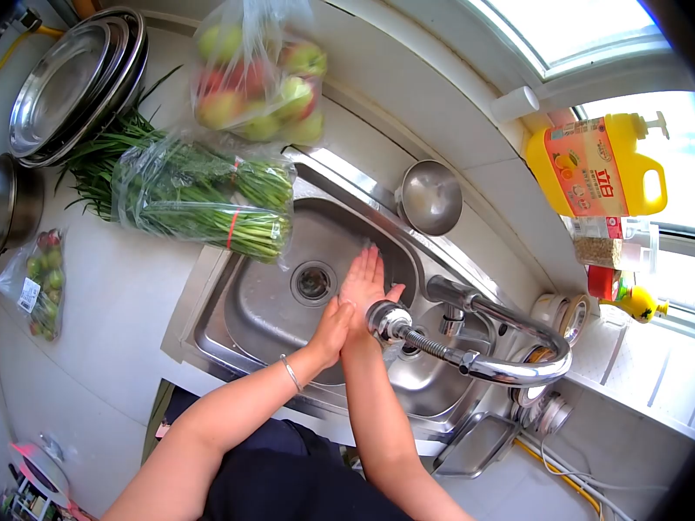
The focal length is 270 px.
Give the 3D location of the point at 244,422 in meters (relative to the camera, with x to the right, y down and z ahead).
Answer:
(-0.125, 0.203, 0.270)

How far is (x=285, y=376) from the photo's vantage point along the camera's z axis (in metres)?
0.325

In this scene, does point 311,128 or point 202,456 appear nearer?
point 202,456

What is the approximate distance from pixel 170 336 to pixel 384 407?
362mm

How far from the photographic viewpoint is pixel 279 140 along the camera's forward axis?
0.356 meters

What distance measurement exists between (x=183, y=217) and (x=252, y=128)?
0.495ft

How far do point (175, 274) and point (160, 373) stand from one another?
19.1 cm

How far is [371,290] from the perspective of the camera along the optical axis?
1.452 feet

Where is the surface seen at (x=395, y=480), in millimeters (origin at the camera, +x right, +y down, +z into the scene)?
(71, 291, 263)

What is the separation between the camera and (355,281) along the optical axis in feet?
1.458

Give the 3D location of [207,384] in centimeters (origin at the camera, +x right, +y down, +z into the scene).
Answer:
(-24.3, 21.9, 38.7)

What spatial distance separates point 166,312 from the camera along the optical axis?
1.189 ft

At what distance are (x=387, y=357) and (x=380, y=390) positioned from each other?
6.80 inches

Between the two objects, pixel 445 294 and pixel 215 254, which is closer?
pixel 215 254

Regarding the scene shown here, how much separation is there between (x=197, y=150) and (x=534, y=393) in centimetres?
93.6

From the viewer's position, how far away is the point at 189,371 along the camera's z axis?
37.7 centimetres

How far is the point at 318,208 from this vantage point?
1.861 feet

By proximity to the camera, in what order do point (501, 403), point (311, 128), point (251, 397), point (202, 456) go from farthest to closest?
1. point (501, 403)
2. point (311, 128)
3. point (251, 397)
4. point (202, 456)

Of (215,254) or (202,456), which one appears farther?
(215,254)

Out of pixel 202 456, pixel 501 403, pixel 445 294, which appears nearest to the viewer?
pixel 202 456

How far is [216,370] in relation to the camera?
390 millimetres

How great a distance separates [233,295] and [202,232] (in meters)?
0.241

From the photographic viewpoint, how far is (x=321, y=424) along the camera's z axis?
46.8 centimetres
